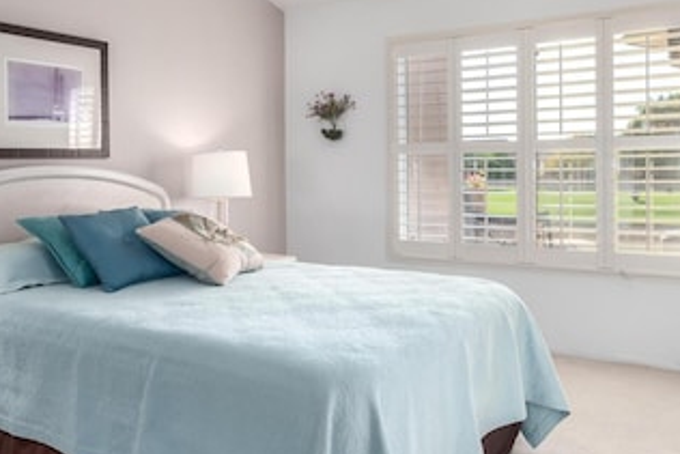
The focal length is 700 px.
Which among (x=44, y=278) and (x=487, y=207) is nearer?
(x=44, y=278)

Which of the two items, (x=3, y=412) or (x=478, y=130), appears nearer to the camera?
(x=3, y=412)

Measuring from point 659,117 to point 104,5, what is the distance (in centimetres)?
322

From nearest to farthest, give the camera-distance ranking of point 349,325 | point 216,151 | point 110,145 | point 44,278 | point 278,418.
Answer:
1. point 278,418
2. point 349,325
3. point 44,278
4. point 110,145
5. point 216,151

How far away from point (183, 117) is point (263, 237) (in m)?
1.22

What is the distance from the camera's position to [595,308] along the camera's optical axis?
4.47 metres

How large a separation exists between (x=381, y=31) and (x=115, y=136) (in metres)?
2.11

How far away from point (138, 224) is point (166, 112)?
1303 mm

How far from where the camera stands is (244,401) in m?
1.88

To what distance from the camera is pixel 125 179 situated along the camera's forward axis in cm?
385

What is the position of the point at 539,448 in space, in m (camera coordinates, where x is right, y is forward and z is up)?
(0.83, 3.18, -0.93)

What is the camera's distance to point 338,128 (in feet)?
17.0

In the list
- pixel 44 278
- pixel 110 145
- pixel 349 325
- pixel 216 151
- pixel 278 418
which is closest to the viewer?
pixel 278 418

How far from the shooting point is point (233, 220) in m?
4.89

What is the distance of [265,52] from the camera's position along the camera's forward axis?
5.15 meters

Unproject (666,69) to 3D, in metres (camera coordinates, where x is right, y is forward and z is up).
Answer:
(1.83, 4.12, 0.90)

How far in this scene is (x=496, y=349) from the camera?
2649mm

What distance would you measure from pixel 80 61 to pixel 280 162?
204cm

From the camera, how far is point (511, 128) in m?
4.57

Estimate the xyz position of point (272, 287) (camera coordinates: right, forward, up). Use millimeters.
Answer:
(-285, 2878, -241)

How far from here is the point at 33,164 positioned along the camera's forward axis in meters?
3.44

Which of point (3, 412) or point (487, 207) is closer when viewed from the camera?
point (3, 412)

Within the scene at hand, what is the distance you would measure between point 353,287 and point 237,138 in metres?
2.35
